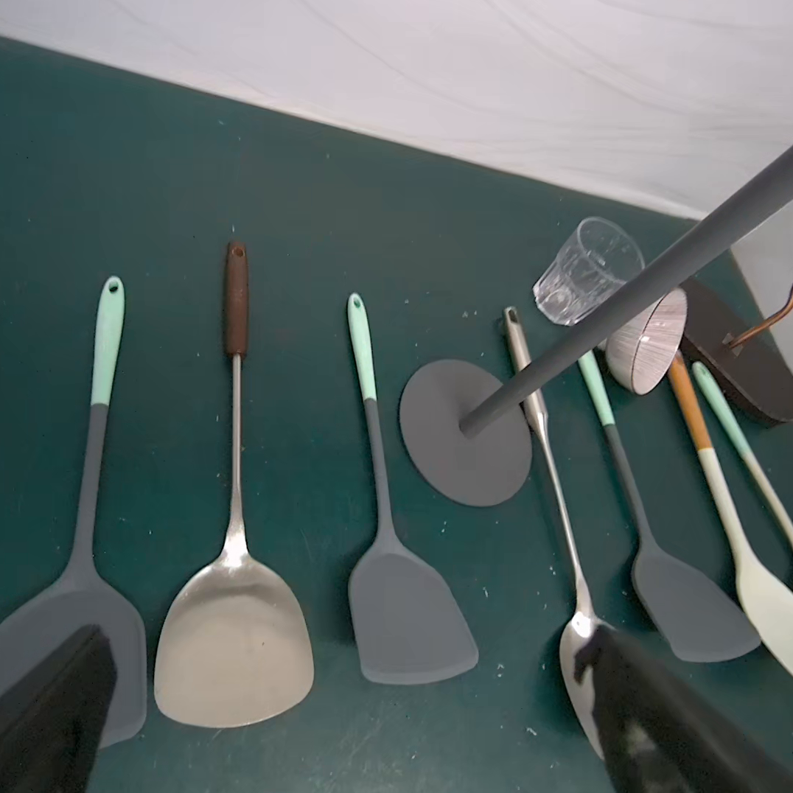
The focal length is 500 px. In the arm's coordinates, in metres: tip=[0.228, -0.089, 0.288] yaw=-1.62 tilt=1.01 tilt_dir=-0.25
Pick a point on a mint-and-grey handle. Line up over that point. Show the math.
Mint-and-grey handle: at (115, 299)
Where the gripper would land: (225, 672)
Offset right in the image ~ -0.119 m
Offset up in the image ~ 0.253 m
Image right, in the arm's axes = (cos(yaw), sin(yaw)) = (cos(-1.62), sin(-1.62)) = (-0.049, -0.999)
Image up, in the arm's axes = (-sin(yaw), cos(yaw)) = (0.999, -0.049)
Move = offset right * image right + offset up * image up = -0.119 * (-0.049, -0.999) + 0.253 * (0.999, -0.049) = (0.259, 0.106) m
Goal = tip + move = (0.228, -0.089) + (0.259, 0.106) = (0.487, 0.017) m
Length of the move = sqrt(0.259**2 + 0.106**2) = 0.280 m
Lined up to begin with (within 0.02 m)? 0.280 >= 0.02, so no
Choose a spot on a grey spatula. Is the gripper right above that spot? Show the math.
Grey spatula: at (410, 625)
Where the gripper would land: (225, 672)
Offset right in the image ~ 0.135 m
Offset up in the image ~ 0.030 m
Image right, in the arm's axes = (cos(yaw), sin(yaw)) = (cos(-1.62), sin(-1.62)) = (-0.049, -0.999)
Image up, in the arm's axes = (-sin(yaw), cos(yaw)) = (0.999, -0.049)
Move = offset right * image right + offset up * image up = 0.135 * (-0.049, -0.999) + 0.030 * (0.999, -0.049) = (0.023, -0.136) m
Goal = tip + move = (0.228, -0.089) + (0.023, -0.136) = (0.251, -0.225) m
Length of the move = sqrt(0.023**2 + (-0.136)**2) = 0.138 m
Lined up (within 0.02 m)? 0.138 >= 0.02, so no
